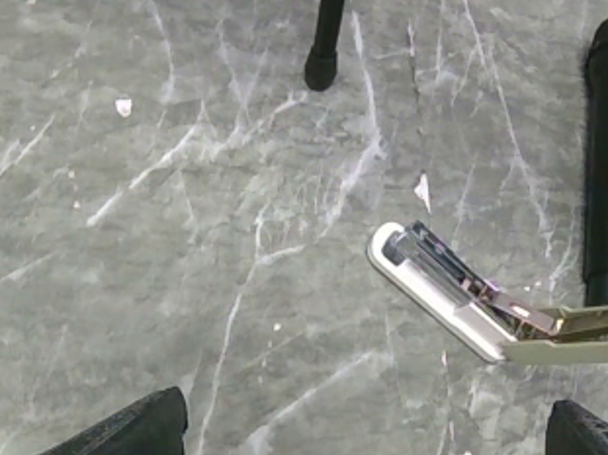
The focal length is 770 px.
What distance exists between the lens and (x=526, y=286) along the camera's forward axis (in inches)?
18.59

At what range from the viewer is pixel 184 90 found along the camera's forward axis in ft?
1.41

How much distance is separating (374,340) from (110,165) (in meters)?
0.16

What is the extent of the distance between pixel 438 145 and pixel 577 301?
0.448ft

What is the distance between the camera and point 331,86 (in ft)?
1.54

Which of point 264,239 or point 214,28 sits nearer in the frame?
point 264,239

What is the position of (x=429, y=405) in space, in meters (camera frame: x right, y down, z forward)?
(0.069, 0.098, 0.409)

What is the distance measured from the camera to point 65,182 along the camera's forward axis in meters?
0.38

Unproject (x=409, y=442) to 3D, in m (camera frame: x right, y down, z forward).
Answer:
(0.056, 0.114, 0.395)

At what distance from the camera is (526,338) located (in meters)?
0.41

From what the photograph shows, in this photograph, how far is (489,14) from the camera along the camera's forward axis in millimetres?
559

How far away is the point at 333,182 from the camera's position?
444 millimetres

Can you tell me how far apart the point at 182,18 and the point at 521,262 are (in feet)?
0.81

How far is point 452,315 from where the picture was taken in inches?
16.84

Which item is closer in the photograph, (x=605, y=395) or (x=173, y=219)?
(x=173, y=219)

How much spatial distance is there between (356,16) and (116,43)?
0.16m

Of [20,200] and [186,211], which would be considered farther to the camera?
[186,211]

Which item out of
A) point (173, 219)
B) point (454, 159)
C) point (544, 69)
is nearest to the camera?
point (173, 219)

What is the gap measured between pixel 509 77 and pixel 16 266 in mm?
352

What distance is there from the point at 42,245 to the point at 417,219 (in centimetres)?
20.9

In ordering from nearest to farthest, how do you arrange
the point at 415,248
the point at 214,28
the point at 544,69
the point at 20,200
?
the point at 20,200 → the point at 415,248 → the point at 214,28 → the point at 544,69

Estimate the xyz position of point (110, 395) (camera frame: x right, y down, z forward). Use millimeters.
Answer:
(-86, 75, 347)

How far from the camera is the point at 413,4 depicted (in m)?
0.53
